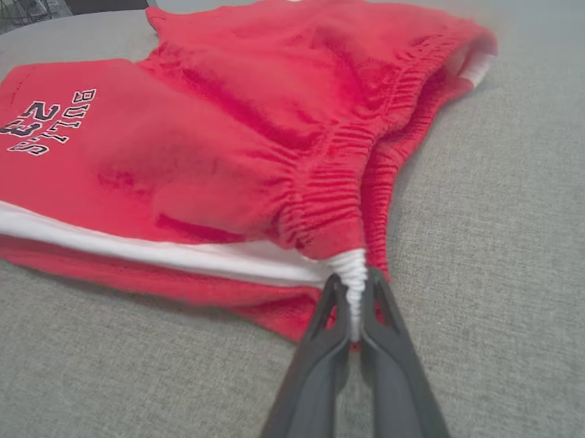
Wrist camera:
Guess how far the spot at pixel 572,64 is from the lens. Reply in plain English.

Along the camera's viewing axis, the spot at pixel 572,64 is 20.5 cm out.

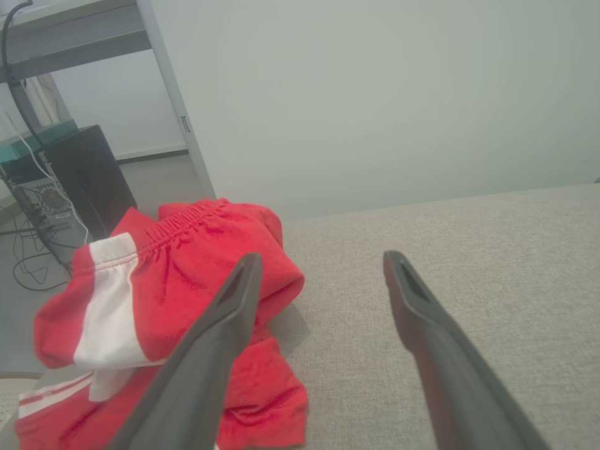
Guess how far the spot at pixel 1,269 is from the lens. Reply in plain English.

Along the camera's viewing axis, the spot at pixel 1,269 is 141.9 cm out.

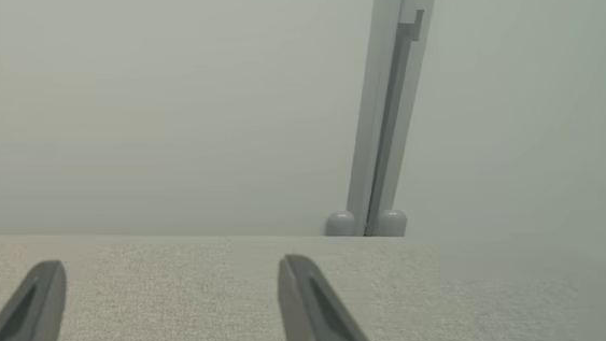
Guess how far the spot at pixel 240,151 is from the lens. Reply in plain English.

Along the camera's viewing axis, the spot at pixel 240,151 is 71.4 cm out.

